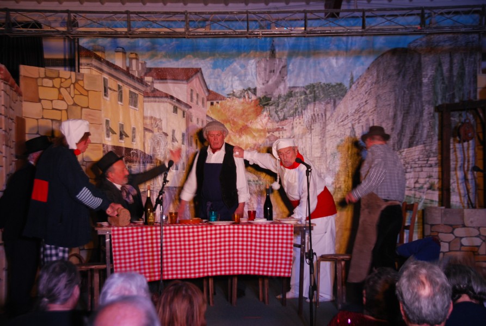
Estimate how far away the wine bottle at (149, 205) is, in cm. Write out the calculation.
Edges: (148, 185), (149, 225)
True size ≈ 33.2 cm
Apparent size = √((149 − 148)² + (225 − 185)²) = 40 px
Focal length ≈ 1020 px
Distance = focal length × true size / apparent size = 1020 × 33.2 / 40 = 846.6 cm
